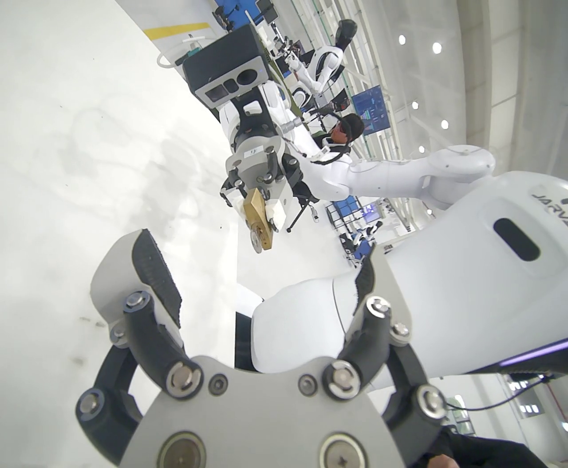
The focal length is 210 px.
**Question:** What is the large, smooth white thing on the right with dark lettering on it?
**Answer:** Part of a robot arm

**Question:** camera to the tabletop located at x=89, y=133 distance pls
Measure in mm. Just the number.
**Answer:** 248

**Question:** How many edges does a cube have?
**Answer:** Twelve

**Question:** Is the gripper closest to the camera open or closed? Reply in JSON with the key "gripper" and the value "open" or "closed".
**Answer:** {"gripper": "open"}

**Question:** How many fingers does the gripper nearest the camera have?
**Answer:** Two

